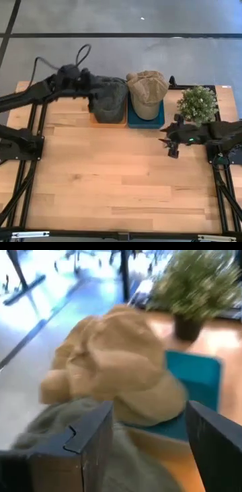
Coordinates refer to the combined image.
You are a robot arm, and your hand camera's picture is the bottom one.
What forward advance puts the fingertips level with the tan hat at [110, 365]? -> Close to 18.1 centimeters.
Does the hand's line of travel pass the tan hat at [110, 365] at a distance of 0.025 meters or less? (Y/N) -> N
